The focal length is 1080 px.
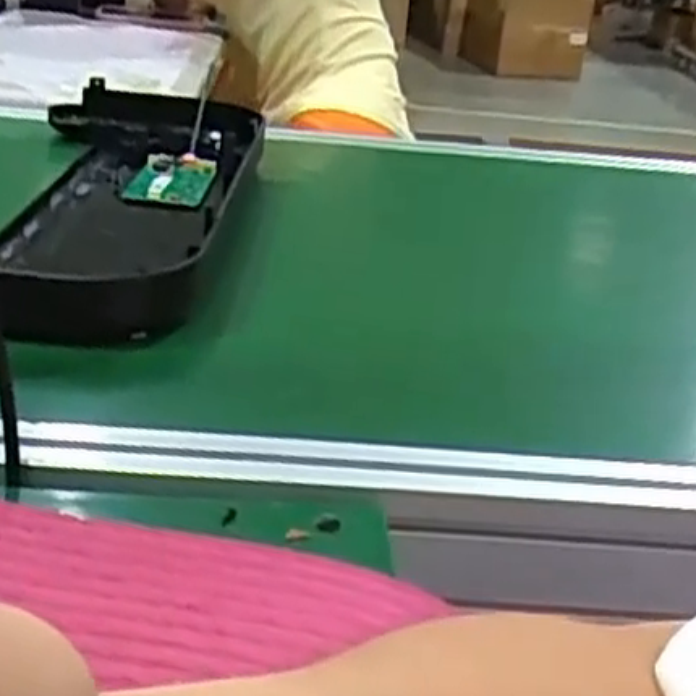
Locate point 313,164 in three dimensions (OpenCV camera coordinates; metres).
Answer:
(-0.036, -0.188, 1.093)

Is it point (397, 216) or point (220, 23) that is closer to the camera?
point (397, 216)

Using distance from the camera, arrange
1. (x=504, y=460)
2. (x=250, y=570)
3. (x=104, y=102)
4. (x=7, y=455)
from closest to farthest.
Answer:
1. (x=250, y=570)
2. (x=7, y=455)
3. (x=504, y=460)
4. (x=104, y=102)

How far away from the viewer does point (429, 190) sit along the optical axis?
3.715 ft

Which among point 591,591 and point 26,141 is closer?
point 591,591

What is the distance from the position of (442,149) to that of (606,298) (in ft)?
1.244

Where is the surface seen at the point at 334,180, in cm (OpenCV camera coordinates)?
(-1.5, -17.6, 112.5)

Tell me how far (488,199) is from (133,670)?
0.864 m

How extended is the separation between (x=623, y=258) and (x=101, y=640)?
978 mm

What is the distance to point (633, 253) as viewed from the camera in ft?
4.063

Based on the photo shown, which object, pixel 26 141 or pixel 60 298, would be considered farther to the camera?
pixel 26 141

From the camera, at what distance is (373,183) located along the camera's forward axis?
1.119 metres

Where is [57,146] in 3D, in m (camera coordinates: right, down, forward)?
(-0.264, -0.183, 0.964)

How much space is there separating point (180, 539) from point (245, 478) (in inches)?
2.84

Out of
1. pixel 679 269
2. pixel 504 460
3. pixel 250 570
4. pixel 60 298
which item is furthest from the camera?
pixel 679 269

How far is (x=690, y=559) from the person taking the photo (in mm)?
516

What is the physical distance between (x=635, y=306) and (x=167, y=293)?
0.853m

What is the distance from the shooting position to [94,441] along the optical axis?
50.2 cm

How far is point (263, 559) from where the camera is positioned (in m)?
0.412

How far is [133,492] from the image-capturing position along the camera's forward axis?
470 millimetres

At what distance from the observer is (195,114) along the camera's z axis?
98.8 centimetres

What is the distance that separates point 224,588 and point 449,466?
0.153m

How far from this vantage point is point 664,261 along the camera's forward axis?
1.251m
